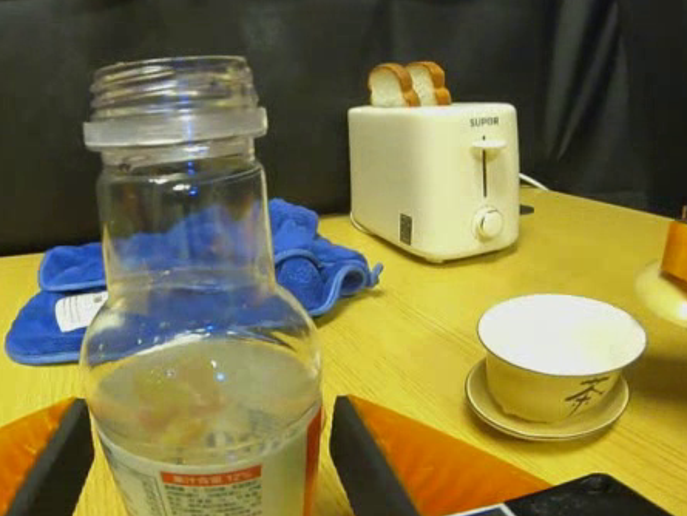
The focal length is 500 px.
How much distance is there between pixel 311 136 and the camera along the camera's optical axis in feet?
1.925

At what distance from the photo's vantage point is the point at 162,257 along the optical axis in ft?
0.318

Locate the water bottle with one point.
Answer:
[201,371]

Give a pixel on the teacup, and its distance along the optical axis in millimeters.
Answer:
(561, 357), 201 millimeters

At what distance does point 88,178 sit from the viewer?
0.487 metres

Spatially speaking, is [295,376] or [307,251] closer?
[295,376]

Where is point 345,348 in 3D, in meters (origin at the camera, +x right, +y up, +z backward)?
(0.003, -0.066, -0.315)

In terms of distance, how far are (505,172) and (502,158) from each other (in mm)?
16

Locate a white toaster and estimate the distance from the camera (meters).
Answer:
(434, 176), 0.451 meters

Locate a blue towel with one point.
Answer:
(59,308)

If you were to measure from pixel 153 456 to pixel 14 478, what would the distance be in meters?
0.036

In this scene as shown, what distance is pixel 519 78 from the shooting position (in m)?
0.710

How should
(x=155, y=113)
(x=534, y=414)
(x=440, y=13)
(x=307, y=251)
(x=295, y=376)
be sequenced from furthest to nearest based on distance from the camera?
(x=440, y=13) > (x=307, y=251) > (x=534, y=414) > (x=295, y=376) > (x=155, y=113)

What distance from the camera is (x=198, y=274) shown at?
0.101 metres

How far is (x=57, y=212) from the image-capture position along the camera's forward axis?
0.487 m

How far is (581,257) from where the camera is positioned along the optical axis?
48.7cm

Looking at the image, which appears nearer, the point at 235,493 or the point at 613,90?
the point at 235,493

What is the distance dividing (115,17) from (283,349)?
1.613 ft

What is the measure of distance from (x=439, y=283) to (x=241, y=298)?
1.136 feet

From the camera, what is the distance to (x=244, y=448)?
102 millimetres

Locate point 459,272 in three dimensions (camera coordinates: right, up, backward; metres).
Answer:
(0.110, -0.018, -0.460)
